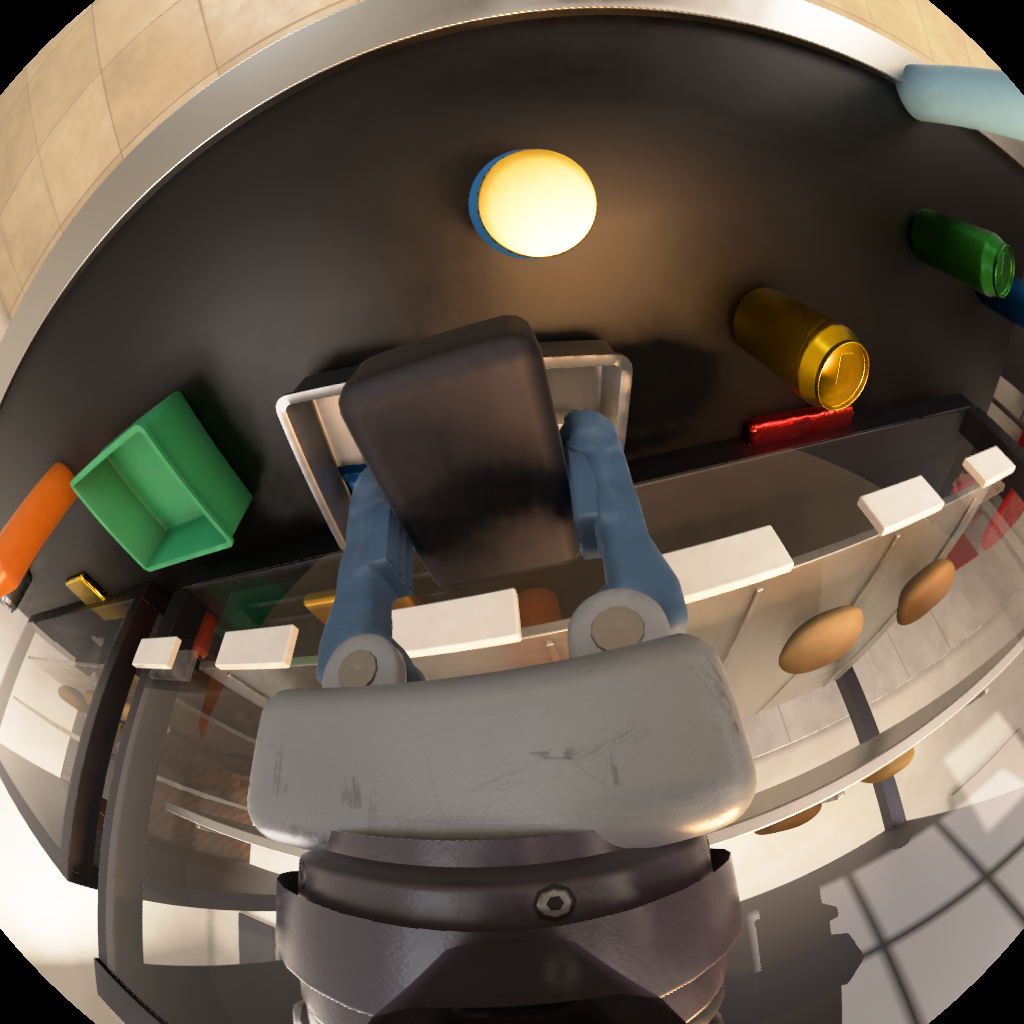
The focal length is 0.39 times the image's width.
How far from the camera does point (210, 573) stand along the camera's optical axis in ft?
1.421

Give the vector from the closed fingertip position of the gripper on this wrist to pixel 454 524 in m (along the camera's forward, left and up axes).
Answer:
(-0.019, 0.006, -0.017)

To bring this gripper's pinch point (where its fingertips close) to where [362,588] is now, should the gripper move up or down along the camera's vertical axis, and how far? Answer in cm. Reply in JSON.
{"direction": "down", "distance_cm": 3.2}

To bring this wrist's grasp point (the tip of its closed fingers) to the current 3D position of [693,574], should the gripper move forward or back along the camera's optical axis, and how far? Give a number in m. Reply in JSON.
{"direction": "forward", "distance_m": 0.126}

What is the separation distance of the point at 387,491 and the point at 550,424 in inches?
1.69

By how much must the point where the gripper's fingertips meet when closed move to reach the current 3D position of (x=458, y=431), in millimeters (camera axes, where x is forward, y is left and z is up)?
(-36, 3, 4)

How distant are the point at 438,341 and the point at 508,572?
0.068 metres

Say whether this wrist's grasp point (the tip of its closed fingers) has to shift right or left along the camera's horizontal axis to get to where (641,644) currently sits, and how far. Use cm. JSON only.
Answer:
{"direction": "right", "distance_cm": 2.6}

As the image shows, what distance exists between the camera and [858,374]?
0.634ft

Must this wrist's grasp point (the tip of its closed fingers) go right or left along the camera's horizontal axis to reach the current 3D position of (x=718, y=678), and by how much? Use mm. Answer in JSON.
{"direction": "right", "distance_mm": 34}

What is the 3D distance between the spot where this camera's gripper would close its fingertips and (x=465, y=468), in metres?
0.030

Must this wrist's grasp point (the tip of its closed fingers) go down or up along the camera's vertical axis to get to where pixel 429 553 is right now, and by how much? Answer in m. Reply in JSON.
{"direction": "down", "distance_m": 0.026}

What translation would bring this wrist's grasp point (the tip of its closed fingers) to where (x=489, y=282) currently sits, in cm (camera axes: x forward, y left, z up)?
(13.9, 0.8, 15.6)

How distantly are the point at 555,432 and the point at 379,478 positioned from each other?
44 mm

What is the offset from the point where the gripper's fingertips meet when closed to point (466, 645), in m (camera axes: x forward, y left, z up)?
(0.135, 0.022, -0.104)

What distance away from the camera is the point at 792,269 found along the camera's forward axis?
0.800ft

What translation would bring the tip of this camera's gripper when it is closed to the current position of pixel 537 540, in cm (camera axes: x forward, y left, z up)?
(-1.3, -1.6, -2.2)

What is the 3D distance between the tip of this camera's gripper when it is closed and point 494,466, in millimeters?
30

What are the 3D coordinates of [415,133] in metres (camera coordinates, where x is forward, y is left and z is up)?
(0.176, 0.065, 0.255)

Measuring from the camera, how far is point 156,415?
0.248 m
